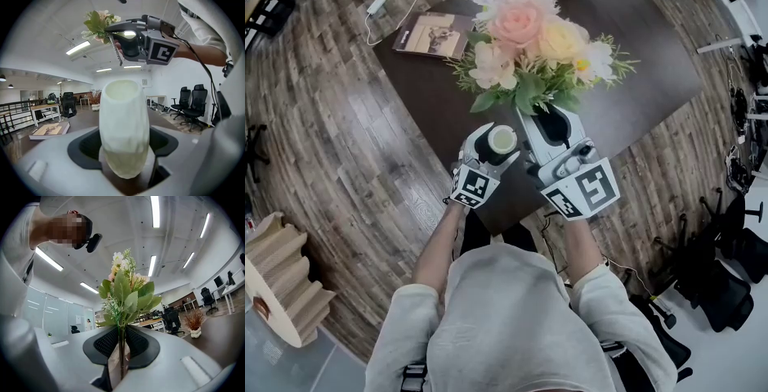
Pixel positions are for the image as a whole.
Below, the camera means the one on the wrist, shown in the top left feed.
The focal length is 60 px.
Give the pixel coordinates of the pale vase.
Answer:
[124, 130]

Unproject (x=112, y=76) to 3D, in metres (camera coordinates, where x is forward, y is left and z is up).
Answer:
(4.970, 0.994, 1.979)

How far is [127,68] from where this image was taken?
4.57 meters

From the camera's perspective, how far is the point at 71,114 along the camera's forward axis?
1.40 metres

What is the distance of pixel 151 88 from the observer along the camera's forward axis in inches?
194.46

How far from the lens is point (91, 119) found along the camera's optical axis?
0.41 metres

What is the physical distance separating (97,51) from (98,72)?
2.65 m

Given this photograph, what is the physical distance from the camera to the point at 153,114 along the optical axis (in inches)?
17.14

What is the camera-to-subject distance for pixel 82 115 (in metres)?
0.50

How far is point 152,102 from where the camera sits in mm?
3810

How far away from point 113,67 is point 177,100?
4.79 m

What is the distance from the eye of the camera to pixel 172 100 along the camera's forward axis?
2251mm

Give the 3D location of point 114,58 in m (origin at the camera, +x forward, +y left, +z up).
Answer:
(3.369, 0.654, 2.599)

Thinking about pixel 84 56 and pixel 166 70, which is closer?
pixel 84 56

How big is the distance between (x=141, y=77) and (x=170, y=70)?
286.6 centimetres

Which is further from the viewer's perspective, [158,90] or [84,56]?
[158,90]

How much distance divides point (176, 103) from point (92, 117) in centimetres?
298.8

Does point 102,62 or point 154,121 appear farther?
point 102,62
